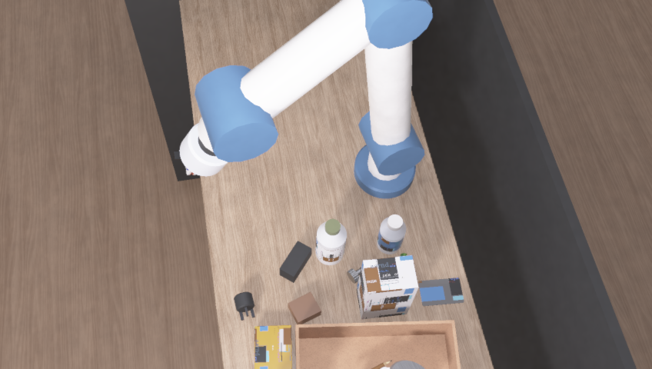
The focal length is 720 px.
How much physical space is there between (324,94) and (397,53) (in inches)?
21.85

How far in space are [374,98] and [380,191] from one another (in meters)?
0.304

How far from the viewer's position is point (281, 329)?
1383 millimetres

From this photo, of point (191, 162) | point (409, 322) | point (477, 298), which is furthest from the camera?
point (477, 298)

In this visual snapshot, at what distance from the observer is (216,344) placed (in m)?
2.313

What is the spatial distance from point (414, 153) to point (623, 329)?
1375 mm

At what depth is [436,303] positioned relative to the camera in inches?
57.06

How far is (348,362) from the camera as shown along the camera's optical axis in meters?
1.383

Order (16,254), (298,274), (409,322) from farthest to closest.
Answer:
1. (16,254)
2. (298,274)
3. (409,322)

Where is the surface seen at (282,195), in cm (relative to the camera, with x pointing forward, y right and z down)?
(155.3, -9.4, 2.4)

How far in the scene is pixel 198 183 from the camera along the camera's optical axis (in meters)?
2.590

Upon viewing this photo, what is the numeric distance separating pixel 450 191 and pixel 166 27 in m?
0.912

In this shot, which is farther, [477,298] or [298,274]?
[477,298]

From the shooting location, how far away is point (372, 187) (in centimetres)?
153.2

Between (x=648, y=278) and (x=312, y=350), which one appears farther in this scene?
(x=648, y=278)

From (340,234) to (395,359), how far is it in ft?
0.862

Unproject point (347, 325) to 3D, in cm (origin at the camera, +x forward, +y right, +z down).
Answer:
(134.3, 4.1, 26.4)

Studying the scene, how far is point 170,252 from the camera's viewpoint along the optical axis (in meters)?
2.458

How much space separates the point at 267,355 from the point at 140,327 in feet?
3.603

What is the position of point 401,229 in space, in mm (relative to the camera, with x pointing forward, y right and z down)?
(1429, 151, 90)

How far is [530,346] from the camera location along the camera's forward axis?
1.634m

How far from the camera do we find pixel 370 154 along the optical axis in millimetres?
1513
